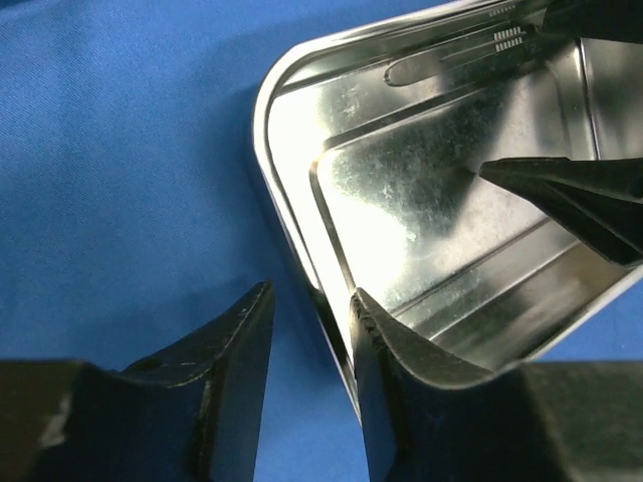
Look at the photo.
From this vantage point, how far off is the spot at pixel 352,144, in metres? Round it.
0.18 m
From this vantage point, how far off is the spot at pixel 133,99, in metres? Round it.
0.14 m
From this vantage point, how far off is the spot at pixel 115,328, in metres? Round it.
0.15 m
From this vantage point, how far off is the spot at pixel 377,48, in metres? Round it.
0.17 m
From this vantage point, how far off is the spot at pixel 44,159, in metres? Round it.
0.13 m
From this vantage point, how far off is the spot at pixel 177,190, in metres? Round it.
0.15 m
